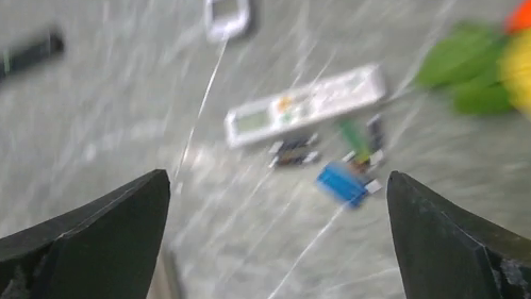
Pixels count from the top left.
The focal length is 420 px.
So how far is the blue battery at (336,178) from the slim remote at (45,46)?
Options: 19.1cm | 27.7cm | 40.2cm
40.2cm
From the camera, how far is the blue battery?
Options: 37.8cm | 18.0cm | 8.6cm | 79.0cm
37.8cm
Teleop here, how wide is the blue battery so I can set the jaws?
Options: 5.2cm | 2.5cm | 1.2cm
2.5cm
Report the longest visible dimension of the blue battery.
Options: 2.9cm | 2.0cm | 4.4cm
4.4cm
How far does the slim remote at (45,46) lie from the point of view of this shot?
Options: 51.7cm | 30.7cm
51.7cm
